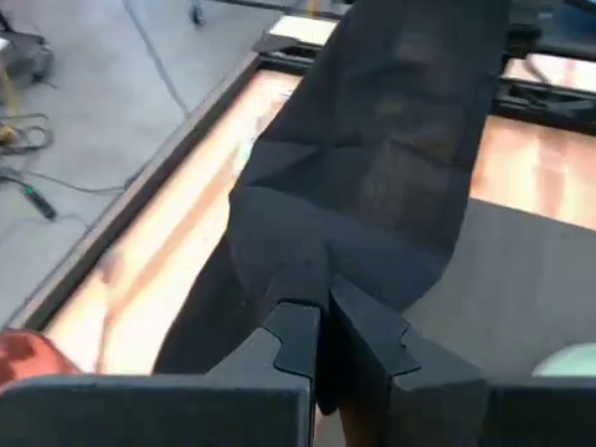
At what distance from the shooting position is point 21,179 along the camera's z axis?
2.026 m

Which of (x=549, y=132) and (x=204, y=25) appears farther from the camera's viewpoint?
(x=204, y=25)

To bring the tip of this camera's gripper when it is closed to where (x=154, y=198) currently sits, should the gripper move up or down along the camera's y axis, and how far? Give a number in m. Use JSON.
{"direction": "up", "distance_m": 0.056}

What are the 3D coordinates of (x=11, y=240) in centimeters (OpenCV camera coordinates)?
(-132.2, 7.7, 180.1)

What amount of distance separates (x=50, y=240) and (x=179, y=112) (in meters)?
0.972

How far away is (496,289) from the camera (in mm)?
445

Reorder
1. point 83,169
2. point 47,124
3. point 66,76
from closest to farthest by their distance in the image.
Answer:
1. point 83,169
2. point 47,124
3. point 66,76

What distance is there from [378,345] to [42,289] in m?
0.512

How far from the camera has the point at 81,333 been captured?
1.459 feet

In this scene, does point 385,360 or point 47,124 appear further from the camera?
point 47,124

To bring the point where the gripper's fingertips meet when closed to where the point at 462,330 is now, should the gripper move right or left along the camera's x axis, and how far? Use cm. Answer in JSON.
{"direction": "right", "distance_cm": 16.3}

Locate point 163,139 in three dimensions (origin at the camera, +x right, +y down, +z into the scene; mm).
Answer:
(-725, -449, 2139)

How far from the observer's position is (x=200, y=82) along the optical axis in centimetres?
243.8

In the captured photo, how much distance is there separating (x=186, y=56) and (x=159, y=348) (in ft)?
8.475

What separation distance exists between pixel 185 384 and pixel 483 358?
433mm

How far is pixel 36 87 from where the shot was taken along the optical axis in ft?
8.275

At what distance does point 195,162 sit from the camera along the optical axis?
0.594 m

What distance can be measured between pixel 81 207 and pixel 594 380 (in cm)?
213.4

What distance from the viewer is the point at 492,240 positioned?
48.3 centimetres

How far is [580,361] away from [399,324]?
39.4 cm

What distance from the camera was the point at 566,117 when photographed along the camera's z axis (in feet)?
1.896

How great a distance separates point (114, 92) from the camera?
2.432 metres

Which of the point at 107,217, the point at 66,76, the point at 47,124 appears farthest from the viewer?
the point at 66,76

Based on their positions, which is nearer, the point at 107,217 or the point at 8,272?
the point at 107,217

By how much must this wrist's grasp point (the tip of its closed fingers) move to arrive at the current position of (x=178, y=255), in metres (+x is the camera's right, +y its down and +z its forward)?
(-0.157, 0.019, 0.389)

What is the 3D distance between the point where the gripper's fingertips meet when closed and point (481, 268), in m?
0.406

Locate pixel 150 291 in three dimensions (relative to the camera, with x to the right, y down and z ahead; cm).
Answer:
(-17.5, 8.0, 47.1)
